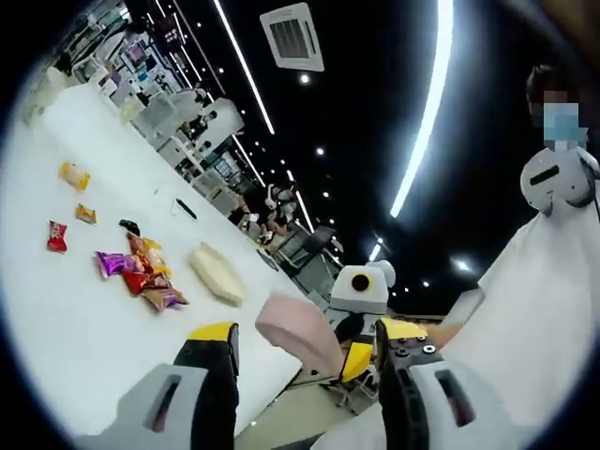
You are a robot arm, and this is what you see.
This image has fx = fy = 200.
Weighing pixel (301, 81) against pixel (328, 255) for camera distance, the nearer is pixel (301, 81).
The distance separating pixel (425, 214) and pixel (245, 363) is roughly 323 cm.
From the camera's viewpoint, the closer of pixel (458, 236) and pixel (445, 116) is pixel (445, 116).
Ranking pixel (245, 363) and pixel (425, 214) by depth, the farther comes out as pixel (425, 214).
